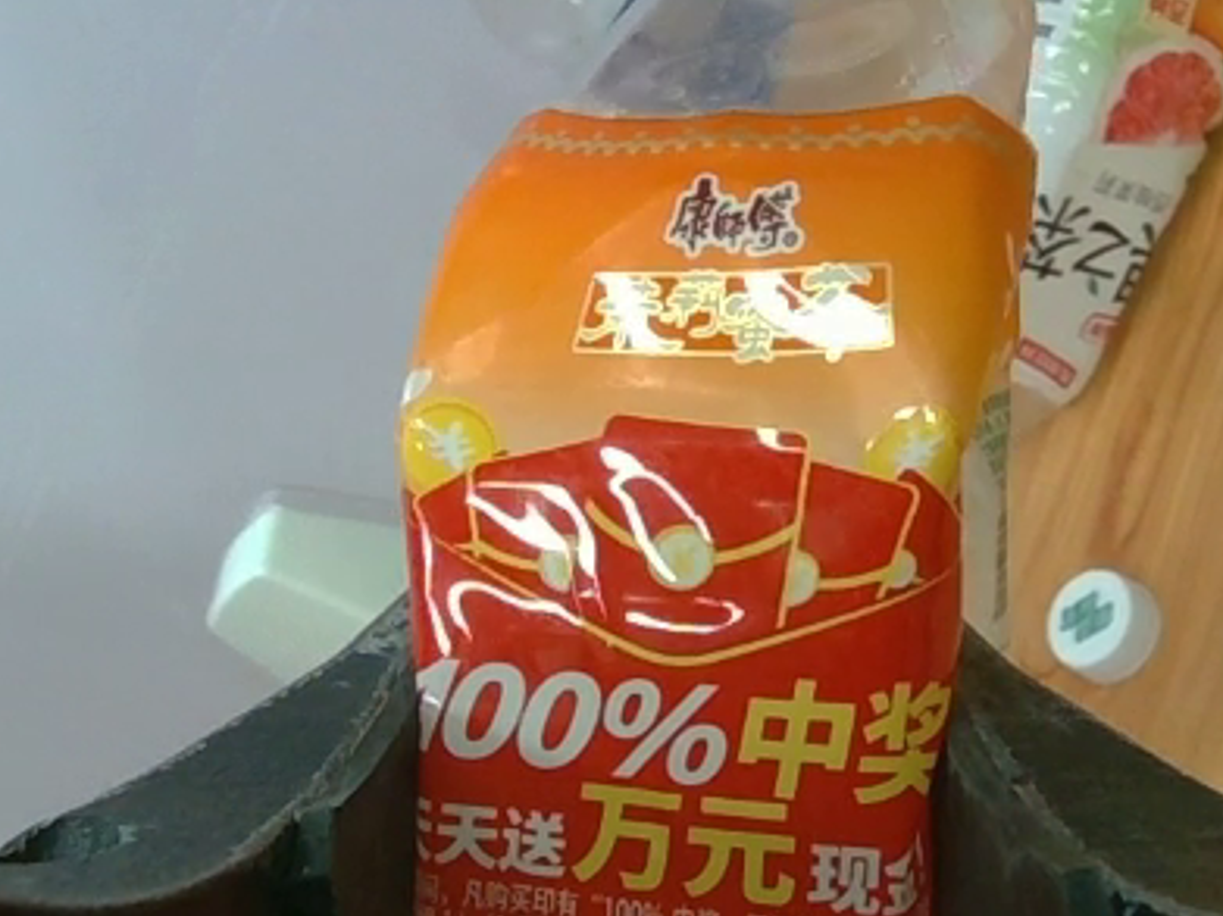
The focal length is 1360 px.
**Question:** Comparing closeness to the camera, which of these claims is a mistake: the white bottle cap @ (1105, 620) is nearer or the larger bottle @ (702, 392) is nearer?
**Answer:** The white bottle cap is nearer

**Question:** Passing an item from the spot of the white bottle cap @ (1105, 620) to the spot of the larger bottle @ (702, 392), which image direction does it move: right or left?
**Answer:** Left

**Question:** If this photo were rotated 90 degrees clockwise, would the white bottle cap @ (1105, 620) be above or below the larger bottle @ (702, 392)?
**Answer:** Below

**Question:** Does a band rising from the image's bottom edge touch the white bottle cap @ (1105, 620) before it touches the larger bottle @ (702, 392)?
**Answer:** Yes

